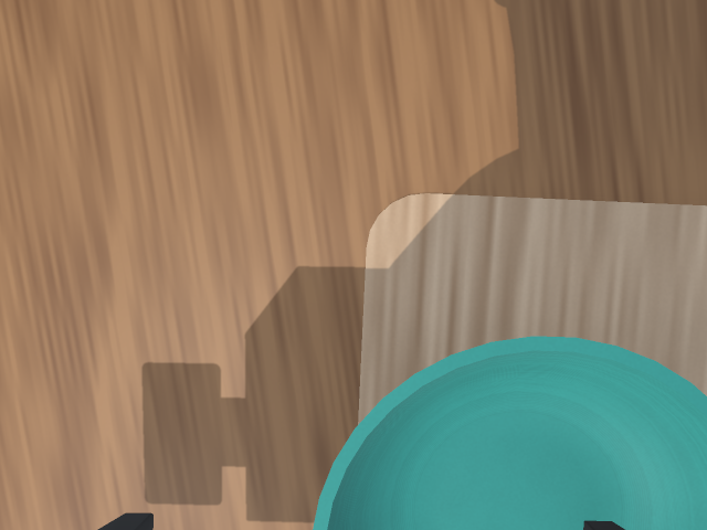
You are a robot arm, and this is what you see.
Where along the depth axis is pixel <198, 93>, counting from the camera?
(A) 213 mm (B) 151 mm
B
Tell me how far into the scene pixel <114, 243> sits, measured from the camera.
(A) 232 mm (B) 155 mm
B
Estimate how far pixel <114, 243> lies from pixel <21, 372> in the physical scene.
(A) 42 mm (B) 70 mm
A
